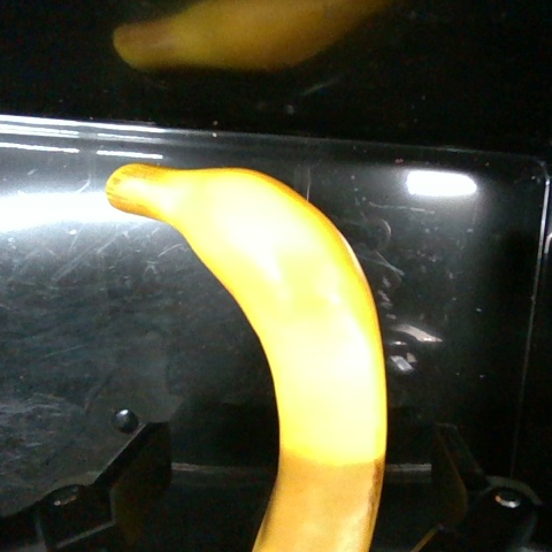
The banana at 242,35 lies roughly 135 mm from the fingertips.
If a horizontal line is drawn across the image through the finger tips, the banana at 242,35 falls above it.
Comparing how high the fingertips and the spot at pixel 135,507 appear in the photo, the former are higher.
